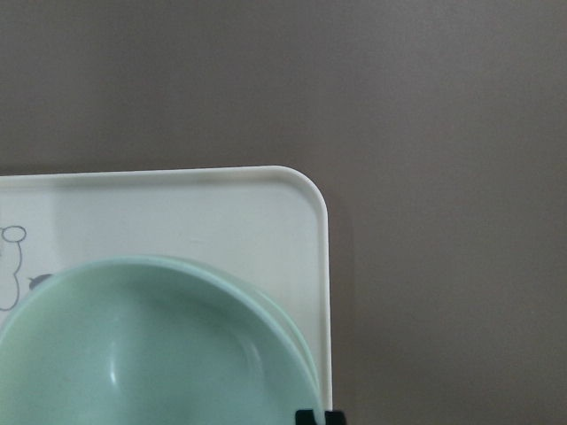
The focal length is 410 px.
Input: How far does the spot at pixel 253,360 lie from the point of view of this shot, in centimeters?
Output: around 20.6 centimeters
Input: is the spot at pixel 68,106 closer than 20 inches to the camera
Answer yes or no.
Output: yes
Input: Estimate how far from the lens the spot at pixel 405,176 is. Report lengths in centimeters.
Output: around 26.4 centimeters
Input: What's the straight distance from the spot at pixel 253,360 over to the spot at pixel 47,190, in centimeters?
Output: around 19.5 centimeters
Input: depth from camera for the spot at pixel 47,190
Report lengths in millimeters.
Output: around 289 millimeters
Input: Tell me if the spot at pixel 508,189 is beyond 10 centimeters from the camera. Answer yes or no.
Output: yes
